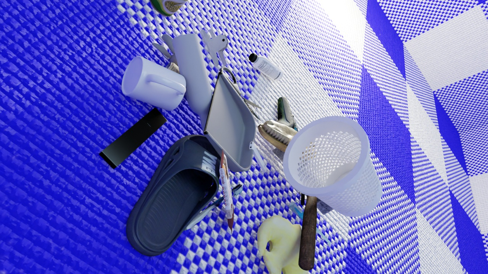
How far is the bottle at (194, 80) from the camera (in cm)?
69.1
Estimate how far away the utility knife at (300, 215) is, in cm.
90.5
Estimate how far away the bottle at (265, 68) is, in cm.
98.8
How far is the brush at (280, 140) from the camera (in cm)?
87.3
